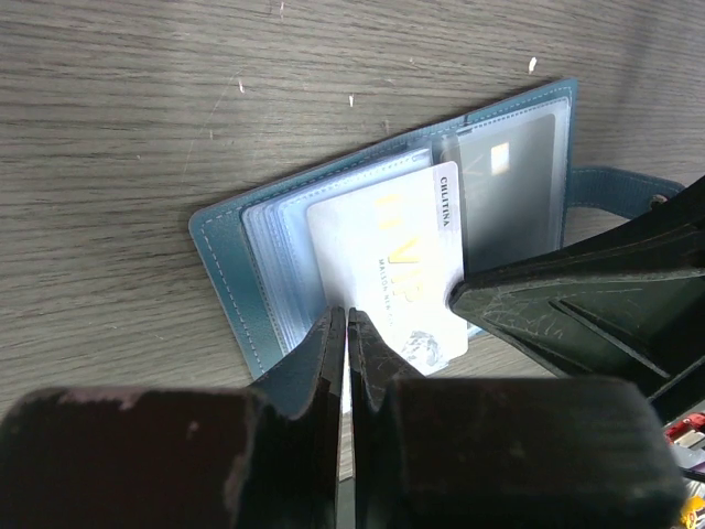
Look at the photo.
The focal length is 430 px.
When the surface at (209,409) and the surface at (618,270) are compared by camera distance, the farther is the surface at (618,270).
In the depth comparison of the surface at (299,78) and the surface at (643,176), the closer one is the surface at (299,78).
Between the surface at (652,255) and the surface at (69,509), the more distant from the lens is the surface at (652,255).
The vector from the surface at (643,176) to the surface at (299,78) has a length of 15.3 cm.
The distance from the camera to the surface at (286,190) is 13.1 cm.
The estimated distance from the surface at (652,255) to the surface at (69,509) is 16.9 cm.
